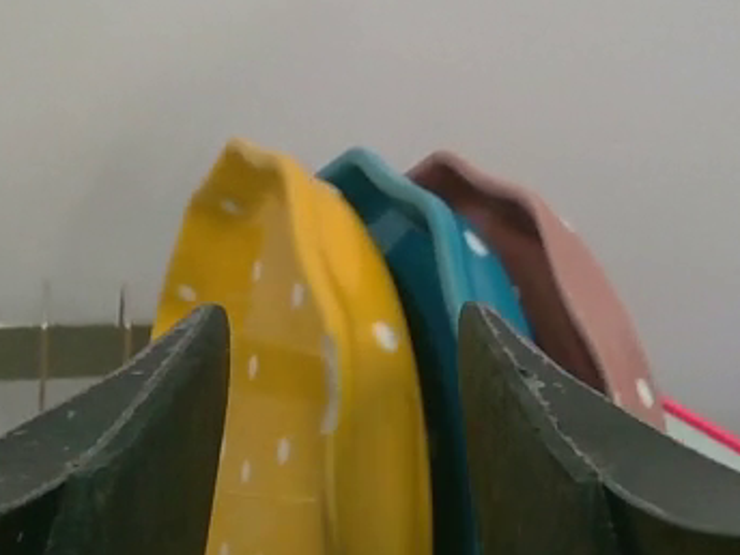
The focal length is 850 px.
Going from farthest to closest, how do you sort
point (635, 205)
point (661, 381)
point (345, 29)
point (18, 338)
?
1. point (661, 381)
2. point (635, 205)
3. point (345, 29)
4. point (18, 338)

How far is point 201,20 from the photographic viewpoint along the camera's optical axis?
0.317m

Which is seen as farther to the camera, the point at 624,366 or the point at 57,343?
the point at 57,343

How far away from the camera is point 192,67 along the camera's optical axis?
32.7 centimetres

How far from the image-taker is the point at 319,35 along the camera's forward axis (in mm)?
336

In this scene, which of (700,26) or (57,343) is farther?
(700,26)

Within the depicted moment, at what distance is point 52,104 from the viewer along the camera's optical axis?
12.58 inches

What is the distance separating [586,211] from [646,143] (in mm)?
46

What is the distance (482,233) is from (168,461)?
12.2cm

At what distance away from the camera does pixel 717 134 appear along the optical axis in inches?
16.83

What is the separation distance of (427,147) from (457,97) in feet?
0.087

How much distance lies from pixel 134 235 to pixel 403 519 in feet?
0.801

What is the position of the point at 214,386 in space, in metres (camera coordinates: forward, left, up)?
(0.129, 0.024, -0.016)

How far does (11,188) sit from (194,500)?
0.260m

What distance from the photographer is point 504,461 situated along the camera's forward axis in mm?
110

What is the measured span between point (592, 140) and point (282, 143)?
0.506ft

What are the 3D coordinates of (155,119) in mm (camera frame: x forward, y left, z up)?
(336, 87, 64)

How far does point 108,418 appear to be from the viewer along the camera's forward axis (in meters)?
0.093

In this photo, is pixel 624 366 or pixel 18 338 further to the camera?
pixel 18 338

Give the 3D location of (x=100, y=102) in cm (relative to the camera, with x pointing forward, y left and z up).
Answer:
(32.4, 10.6, 6.9)

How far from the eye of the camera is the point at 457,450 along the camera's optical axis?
0.168 metres

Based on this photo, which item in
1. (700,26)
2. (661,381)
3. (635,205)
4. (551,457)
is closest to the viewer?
(551,457)

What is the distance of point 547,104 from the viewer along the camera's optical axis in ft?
1.271
